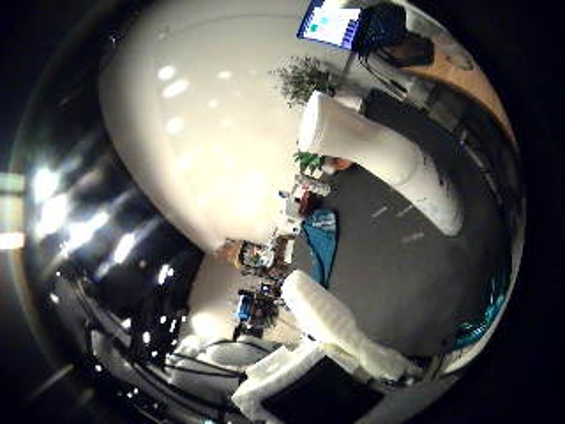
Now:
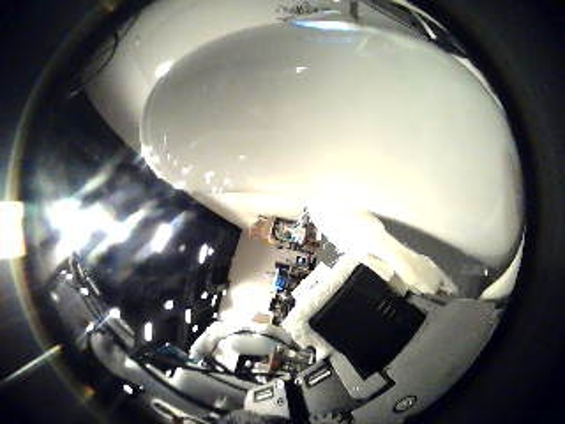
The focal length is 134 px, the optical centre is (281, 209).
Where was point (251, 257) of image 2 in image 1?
[213, 283]
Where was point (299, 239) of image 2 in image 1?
[267, 262]
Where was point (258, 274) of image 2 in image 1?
[220, 302]
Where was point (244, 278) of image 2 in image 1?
[205, 306]
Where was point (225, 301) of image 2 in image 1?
[184, 328]
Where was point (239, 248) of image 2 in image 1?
[200, 273]
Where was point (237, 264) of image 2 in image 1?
[197, 290]
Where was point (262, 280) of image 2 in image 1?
[224, 308]
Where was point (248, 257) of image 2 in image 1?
[209, 282]
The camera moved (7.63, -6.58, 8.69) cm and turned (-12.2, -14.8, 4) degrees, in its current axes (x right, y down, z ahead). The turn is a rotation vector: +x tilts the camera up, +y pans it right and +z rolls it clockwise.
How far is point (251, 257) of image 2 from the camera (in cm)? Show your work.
In image 1: (213, 283)
Lens distortion: too large to triangulate
Depth by eye: about 523.2 cm
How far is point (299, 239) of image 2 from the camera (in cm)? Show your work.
In image 1: (267, 262)
Lens distortion: small
Corrected for the turn = (267, 262) rotated by (12.2, 14.8, -4) degrees = (304, 231)
Parallax in y = 231 - 239 = -8 px, too small to triangulate
Depth by eye: about 168.9 cm
